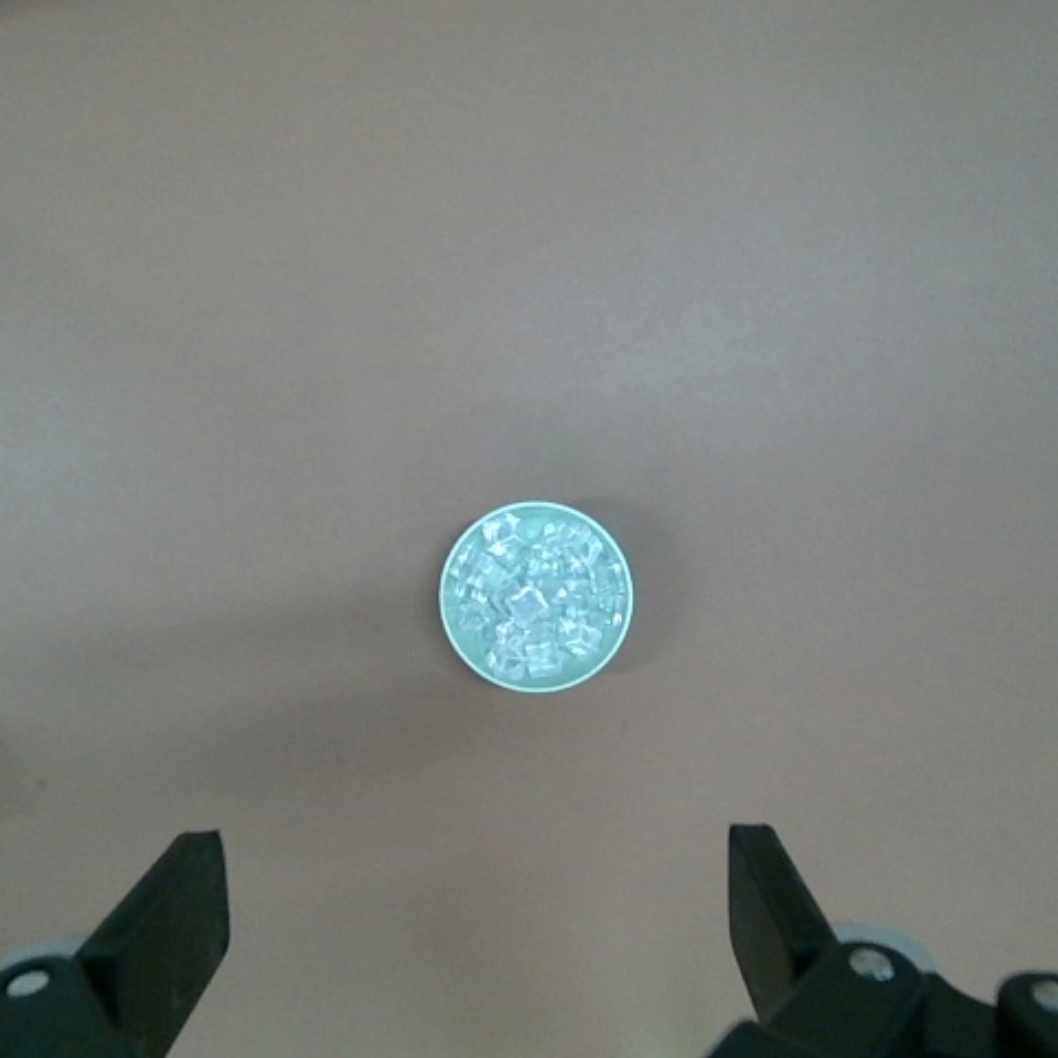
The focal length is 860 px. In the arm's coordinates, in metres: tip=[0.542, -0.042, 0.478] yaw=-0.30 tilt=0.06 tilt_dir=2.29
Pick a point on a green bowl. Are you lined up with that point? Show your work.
Green bowl: at (536, 578)
Where the gripper would land: (545, 563)
Error right in the picture ≈ -0.006 m
Error up in the picture ≈ -0.010 m
Picture right, in the arm's axes = (cos(yaw), sin(yaw)) = (cos(-0.30), sin(-0.30)) = (0.955, -0.296)
Picture up, in the arm's axes = (-sin(yaw), cos(yaw)) = (0.296, 0.955)
Move = error right * picture right + error up * picture up = -0.006 * (0.955, -0.296) + (-0.010) * (0.296, 0.955) = (-0.009, -0.008) m
Target = tip + move = (0.542, -0.042) + (-0.009, -0.008) = (0.533, -0.050) m
Distance to move = sqrt((-0.009)^2 + (-0.008)^2) = 0.012 m
Lined up (within 0.02 m)? 0.012 < 0.02, so yes
